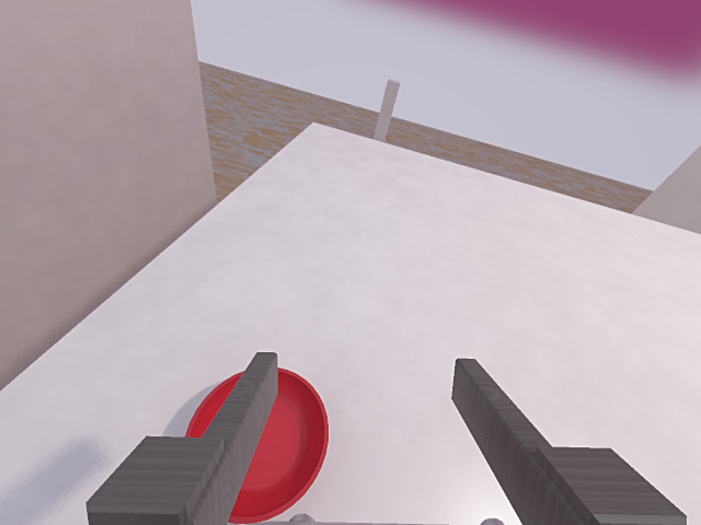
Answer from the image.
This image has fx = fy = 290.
planar end effector move to the bowl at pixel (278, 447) ... left by 6.0 cm, down by 10.1 cm
the spot at pixel (318, 218) left or right of hand ... left
L/R of the spot at pixel (535, 286) w.r.t. gripper ... right
the spot at pixel (651, 419) sideways distance from gripper ... right by 31.1 cm
